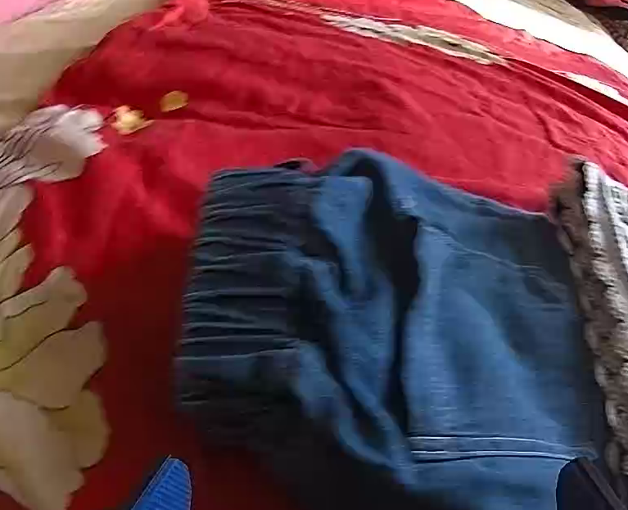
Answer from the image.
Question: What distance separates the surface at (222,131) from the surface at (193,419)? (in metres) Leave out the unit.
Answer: 0.194

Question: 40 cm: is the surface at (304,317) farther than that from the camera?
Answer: No

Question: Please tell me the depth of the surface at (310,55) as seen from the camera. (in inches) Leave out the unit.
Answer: 14.7

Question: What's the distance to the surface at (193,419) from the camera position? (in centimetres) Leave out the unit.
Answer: 14.1

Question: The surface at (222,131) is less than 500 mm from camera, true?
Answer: Yes

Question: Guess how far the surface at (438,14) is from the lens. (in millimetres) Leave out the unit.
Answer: 645

